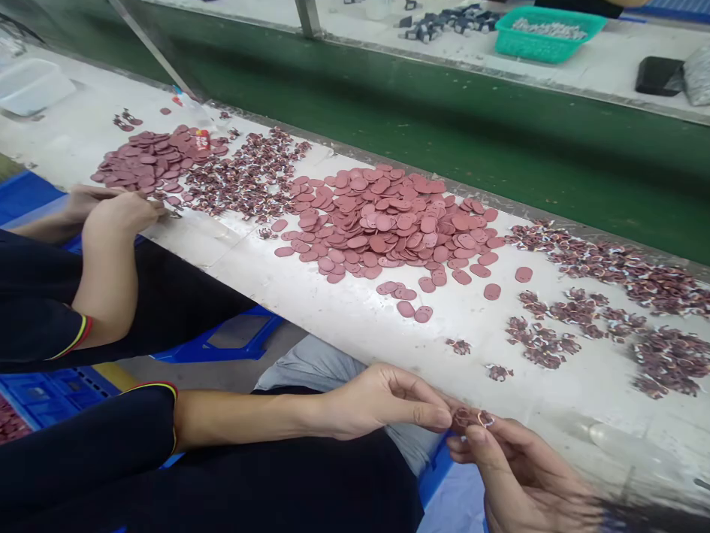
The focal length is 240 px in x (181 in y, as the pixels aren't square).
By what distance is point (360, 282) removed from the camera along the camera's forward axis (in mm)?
384

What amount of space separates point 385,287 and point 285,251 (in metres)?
0.195

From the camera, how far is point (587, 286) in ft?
1.112

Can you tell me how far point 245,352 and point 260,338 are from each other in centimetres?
8.8

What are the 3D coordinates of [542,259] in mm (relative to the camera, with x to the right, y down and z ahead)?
(298, -15, 361)

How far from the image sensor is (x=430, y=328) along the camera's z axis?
343 millimetres

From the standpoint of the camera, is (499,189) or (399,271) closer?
(399,271)

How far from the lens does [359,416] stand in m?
0.211

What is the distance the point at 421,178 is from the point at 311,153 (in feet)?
0.782

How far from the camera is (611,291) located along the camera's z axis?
334 millimetres

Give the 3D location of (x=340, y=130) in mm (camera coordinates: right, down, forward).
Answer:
(-31, -397, 530)

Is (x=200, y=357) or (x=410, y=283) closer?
(x=410, y=283)

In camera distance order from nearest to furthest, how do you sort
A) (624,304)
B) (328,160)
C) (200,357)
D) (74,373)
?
(624,304) → (328,160) → (200,357) → (74,373)

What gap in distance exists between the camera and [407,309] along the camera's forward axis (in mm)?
355

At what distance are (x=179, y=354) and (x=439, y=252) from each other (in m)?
0.790

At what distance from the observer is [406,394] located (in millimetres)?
252

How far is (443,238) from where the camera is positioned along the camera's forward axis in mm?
371

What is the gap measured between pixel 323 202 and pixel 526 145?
1.395 feet

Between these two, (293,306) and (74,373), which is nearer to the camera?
(293,306)

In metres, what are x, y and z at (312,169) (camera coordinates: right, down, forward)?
(-0.083, -0.256, 0.481)

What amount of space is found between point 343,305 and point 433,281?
5.97 inches

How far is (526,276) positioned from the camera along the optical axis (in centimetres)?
35.7

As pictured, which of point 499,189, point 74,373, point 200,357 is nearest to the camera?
point 499,189
